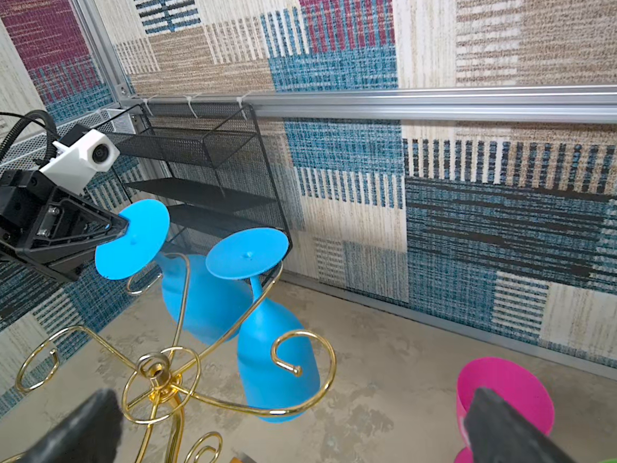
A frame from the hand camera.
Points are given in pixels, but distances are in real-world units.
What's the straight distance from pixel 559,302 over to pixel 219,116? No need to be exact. 0.62 m
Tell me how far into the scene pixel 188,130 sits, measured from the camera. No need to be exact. 0.72 m
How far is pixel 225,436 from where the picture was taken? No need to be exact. 0.56 m
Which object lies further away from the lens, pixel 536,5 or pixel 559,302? Pixel 559,302
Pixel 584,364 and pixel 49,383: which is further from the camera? Pixel 49,383
